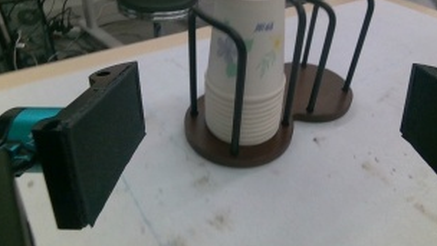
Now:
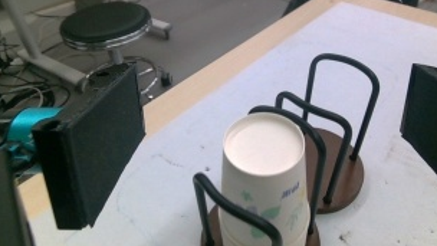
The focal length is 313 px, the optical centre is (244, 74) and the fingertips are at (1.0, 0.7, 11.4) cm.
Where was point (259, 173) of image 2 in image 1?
out of view
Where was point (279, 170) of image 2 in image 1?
out of view
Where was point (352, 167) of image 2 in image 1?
[344, 97]
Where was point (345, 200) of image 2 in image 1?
[328, 115]
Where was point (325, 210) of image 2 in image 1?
[306, 117]
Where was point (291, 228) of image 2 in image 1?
[261, 74]
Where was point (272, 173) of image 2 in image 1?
out of view
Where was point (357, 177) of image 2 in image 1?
[345, 105]
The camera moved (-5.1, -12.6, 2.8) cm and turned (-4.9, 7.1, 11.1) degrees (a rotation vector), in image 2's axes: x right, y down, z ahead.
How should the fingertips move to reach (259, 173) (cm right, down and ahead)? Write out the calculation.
Match in image 1: out of view, so can't triangulate
Depth ≈ 18.2 cm
Right of the camera = (x − centre x) × depth ÷ focal length = (259 − 244) × 18.2 ÷ 313 = 0.9 cm
Down from the camera = (y − centre y) × depth ÷ focal length = (173 − 74) × 18.2 ÷ 313 = 5.8 cm
From the fingertips = (right, down, depth) − fingertips = (0.9, 5.8, 18.2) − (1.0, 0.7, 11.4) = (-0.1, 5.1, 6.8) cm
Between the fingers? no
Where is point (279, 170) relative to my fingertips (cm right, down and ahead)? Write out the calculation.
Match in image 1: out of view, so can't triangulate
Depth ≈ 18.4 cm
Right of the camera = (x − centre x) × depth ÷ focal length = (279 − 244) × 18.4 ÷ 313 = 2.1 cm
Down from the camera = (y − centre y) × depth ÷ focal length = (170 − 74) × 18.4 ÷ 313 = 5.6 cm
From the fingertips = (right, down, depth) − fingertips = (2.1, 5.6, 18.4) − (1.0, 0.7, 11.4) = (1.1, 4.9, 7.0) cm
Between the fingers? no
